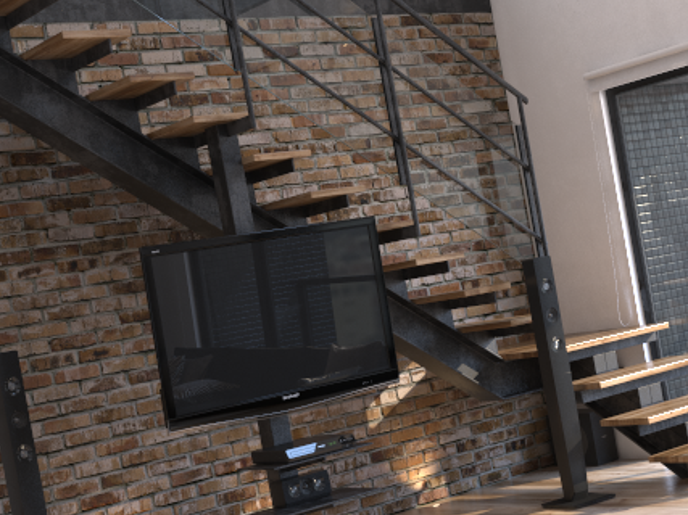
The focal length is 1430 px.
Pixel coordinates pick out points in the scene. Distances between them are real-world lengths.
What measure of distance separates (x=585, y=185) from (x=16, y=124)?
3319 millimetres

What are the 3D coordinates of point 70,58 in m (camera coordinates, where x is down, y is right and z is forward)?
(-0.83, -1.15, 6.08)

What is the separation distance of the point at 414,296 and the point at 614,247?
1.14 m

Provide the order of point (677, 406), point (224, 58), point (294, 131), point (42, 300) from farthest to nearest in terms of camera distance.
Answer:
point (294, 131) > point (677, 406) > point (42, 300) > point (224, 58)

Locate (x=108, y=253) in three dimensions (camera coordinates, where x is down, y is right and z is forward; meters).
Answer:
(-0.02, -1.09, 6.68)

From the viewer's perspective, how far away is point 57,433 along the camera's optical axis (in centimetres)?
640

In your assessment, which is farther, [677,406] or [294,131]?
[294,131]

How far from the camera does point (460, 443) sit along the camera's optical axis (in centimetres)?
782

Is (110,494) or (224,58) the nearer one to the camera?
(224,58)

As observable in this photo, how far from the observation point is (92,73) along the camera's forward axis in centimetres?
675

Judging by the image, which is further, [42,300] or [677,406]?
[677,406]

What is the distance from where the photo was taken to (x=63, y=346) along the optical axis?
21.3ft

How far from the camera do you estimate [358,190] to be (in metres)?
6.46

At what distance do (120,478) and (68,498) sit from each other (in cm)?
27

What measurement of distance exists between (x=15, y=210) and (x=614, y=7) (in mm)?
3351

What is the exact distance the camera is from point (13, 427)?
586cm

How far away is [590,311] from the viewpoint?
26.4 ft

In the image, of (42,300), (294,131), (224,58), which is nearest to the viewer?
(224,58)

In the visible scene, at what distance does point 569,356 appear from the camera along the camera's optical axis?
23.8 ft

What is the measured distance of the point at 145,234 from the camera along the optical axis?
6.81 metres

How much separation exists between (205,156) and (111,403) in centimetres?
132

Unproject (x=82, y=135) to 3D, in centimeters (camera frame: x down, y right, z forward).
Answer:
(-52, -111, 616)

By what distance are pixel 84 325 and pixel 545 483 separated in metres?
2.66
